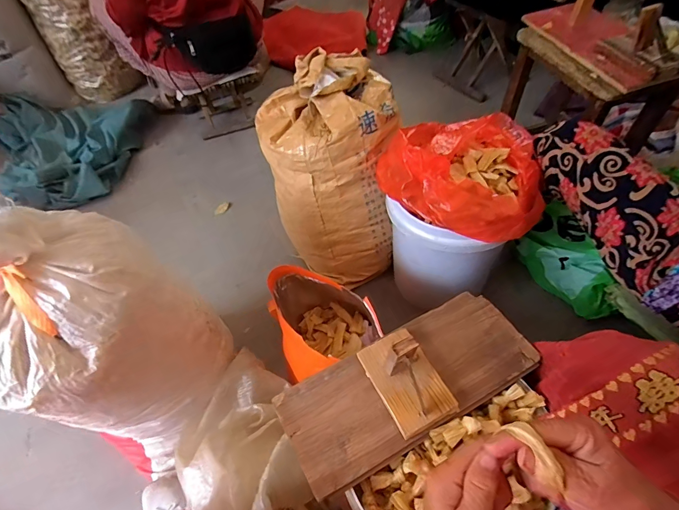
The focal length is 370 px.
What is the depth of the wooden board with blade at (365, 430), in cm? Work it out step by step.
Edge pixels: (295, 452), (507, 319)
Real size ≈ 35.2 cm
Size in the image = √((507 - 295)² + (452 - 319)²) = 250 px
Distance from the camera = focal length · real size / size in the image = 370 · 35.2 / 250 = 52.1 cm
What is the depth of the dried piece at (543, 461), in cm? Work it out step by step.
Edge pixels: (509, 423), (563, 492)
Real size ≈ 6.6 cm
Size in the image = √((563 - 509)² + (492 - 423)²) = 88 px
Distance from the camera = focal length · real size / size in the image = 370 · 6.6 / 88 = 27.8 cm
